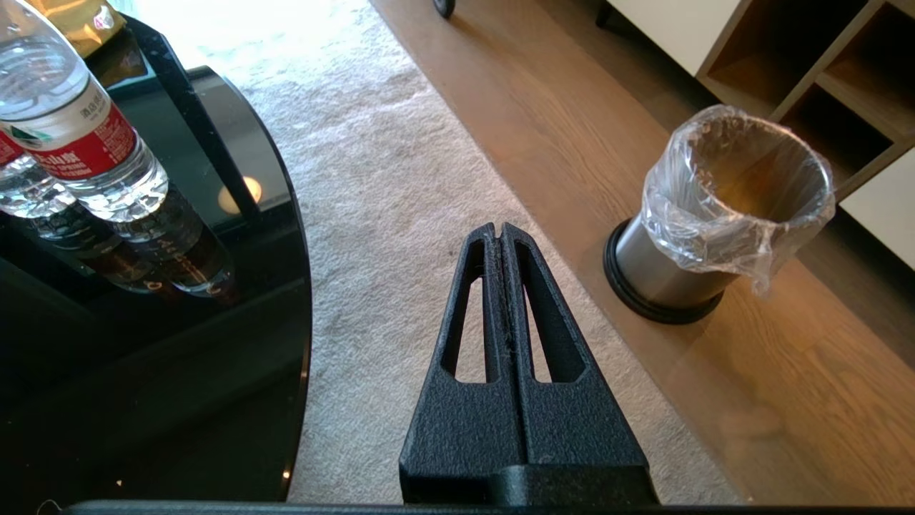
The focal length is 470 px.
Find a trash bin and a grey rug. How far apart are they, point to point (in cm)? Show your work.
Trash bin: pixel (694, 227), depth: about 59.3 cm
Grey rug: pixel (398, 183), depth: about 96.2 cm
Gap across the image: about 44.0 cm
Depth gap = 96.2 - 59.3 = 36.9 cm
Total distance = sqrt(gap across the image^2 + depth gap^2) = sqrt(44.0^2 + 36.9^2) = 57.4 cm
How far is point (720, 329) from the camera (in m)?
0.846
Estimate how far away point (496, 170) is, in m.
1.002
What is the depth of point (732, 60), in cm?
98.7
